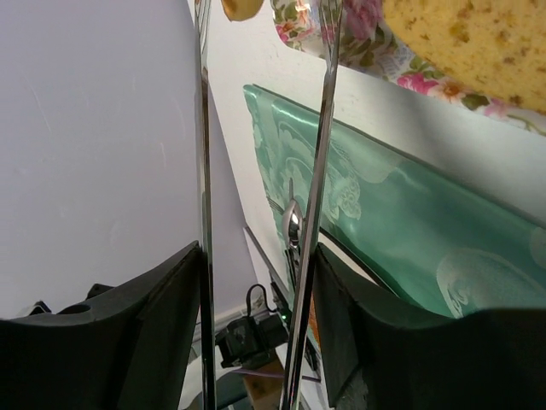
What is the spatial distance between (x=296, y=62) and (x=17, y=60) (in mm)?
584

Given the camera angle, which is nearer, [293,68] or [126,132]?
[293,68]

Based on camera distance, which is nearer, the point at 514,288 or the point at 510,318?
the point at 510,318

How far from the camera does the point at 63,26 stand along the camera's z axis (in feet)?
1.911

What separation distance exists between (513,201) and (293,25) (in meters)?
0.182

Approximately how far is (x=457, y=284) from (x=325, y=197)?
0.147 meters

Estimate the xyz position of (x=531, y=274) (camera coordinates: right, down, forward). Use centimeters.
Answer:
(9.7, 2.4, 12.4)

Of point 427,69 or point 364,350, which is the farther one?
point 427,69

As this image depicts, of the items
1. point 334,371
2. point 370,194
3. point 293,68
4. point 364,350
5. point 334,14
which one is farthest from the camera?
point 293,68

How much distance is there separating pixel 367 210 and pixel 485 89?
0.139 meters

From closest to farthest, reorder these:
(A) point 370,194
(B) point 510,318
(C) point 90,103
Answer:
(B) point 510,318, (A) point 370,194, (C) point 90,103

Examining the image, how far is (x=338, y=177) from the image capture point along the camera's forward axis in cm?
25.7

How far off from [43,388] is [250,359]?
0.632m

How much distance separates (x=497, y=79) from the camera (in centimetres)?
9.2

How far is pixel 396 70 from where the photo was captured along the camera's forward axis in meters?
0.147

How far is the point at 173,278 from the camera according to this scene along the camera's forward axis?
0.099m

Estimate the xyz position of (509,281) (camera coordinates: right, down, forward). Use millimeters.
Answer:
(97, 29, 135)

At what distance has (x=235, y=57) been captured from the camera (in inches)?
17.01

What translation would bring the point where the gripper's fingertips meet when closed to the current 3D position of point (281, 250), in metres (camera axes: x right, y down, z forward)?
(0.020, 0.053, 0.427)

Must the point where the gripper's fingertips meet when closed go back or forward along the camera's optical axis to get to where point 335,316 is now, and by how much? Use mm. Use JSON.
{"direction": "back", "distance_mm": 58}

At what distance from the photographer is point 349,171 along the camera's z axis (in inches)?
9.24

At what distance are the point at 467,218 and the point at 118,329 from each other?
0.468 feet

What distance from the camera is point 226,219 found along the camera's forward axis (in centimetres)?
88.7

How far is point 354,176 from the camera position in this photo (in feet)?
0.756

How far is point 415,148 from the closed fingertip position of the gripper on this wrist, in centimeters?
9.6

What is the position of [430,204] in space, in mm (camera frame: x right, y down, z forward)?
(78, -3, 166)

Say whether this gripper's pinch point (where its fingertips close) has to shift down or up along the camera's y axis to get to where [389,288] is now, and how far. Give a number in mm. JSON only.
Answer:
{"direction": "down", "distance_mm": 36}
